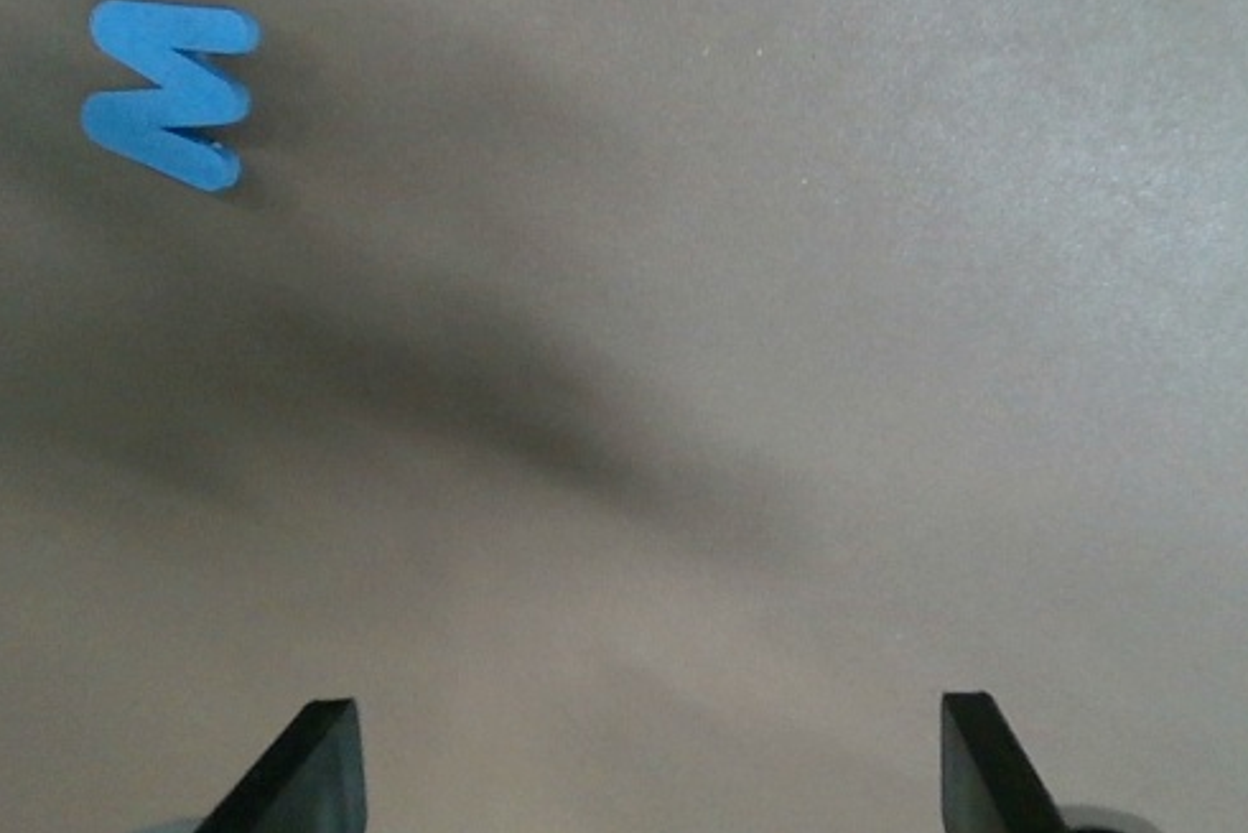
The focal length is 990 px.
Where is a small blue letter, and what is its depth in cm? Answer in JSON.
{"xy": [148, 123], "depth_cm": 21.1}
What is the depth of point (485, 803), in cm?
26.5
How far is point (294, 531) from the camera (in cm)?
24.4
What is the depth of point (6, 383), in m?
0.233
